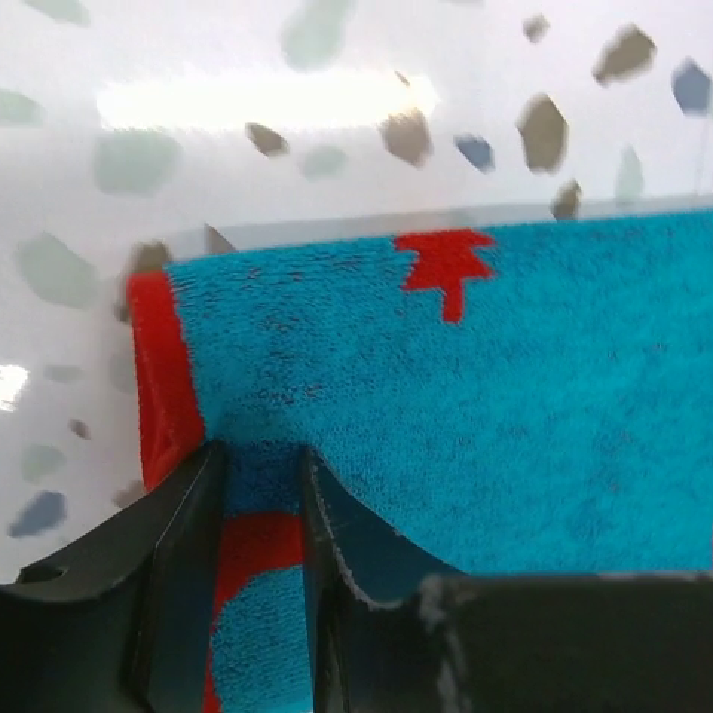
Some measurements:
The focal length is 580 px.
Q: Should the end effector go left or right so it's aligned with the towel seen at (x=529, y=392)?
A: right
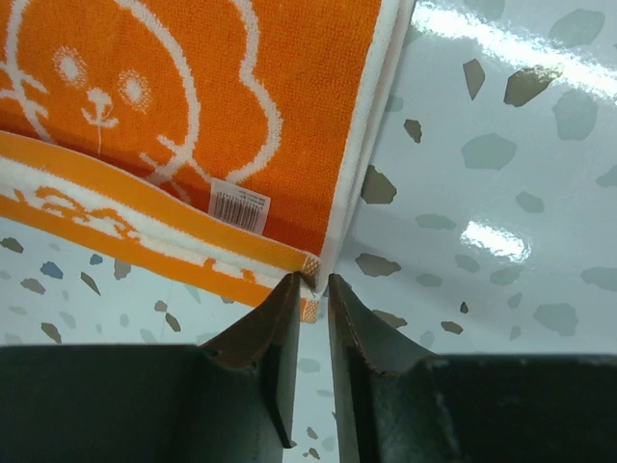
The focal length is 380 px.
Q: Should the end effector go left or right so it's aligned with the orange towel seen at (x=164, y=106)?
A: left
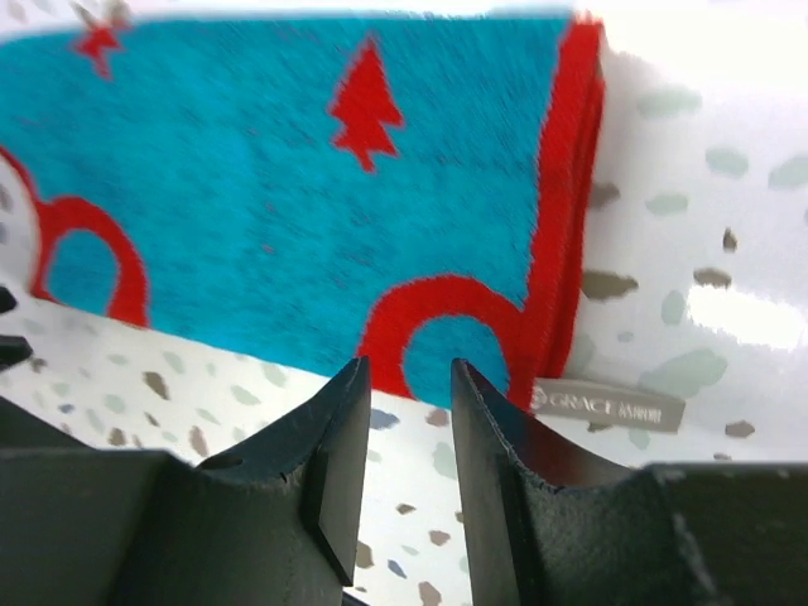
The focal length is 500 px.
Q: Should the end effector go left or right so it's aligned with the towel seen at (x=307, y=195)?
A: left
